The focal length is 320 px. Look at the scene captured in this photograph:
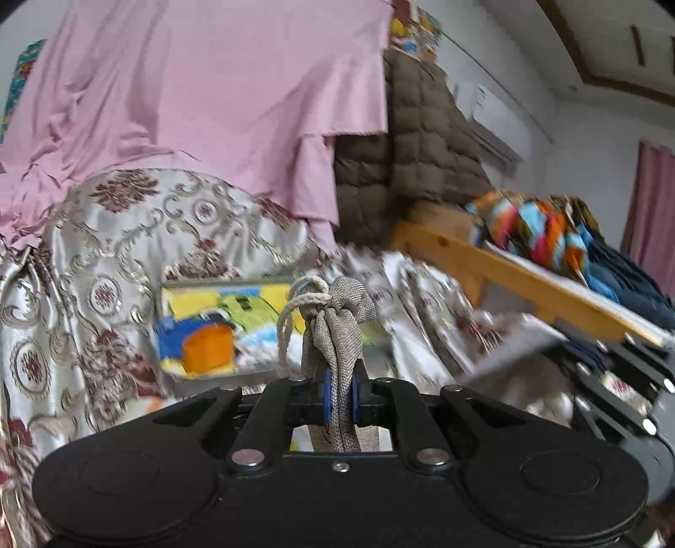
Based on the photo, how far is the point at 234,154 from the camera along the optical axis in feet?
3.054

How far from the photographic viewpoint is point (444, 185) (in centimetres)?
76.9

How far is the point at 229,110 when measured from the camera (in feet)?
2.873

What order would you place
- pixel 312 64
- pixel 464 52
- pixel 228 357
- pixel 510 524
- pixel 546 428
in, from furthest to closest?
pixel 464 52, pixel 312 64, pixel 228 357, pixel 546 428, pixel 510 524

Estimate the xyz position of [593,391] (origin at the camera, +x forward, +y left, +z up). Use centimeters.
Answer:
(13.8, -15.2, -6.0)

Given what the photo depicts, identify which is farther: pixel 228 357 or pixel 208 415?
pixel 228 357

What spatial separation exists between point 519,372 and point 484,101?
1.764 meters

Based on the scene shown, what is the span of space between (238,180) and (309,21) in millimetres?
712

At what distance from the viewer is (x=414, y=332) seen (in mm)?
548

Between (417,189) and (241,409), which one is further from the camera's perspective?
(417,189)

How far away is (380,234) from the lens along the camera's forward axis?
887mm

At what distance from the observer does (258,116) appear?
3.084 feet

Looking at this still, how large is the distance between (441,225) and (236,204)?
51.6 cm

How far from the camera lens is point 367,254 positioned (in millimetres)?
803

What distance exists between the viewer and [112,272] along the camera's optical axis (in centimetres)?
43.5

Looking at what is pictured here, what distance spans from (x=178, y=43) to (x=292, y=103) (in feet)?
1.543

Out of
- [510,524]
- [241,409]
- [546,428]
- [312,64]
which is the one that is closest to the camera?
[510,524]

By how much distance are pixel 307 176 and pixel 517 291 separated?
0.597 metres

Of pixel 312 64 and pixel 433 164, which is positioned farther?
pixel 312 64

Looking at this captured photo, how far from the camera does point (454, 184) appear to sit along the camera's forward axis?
89.0cm

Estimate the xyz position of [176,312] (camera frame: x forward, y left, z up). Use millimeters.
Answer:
(486, 282, -35)

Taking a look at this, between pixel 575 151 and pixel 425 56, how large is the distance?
201.8 centimetres

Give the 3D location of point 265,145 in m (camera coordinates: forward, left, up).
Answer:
(0.980, 0.262, 0.503)
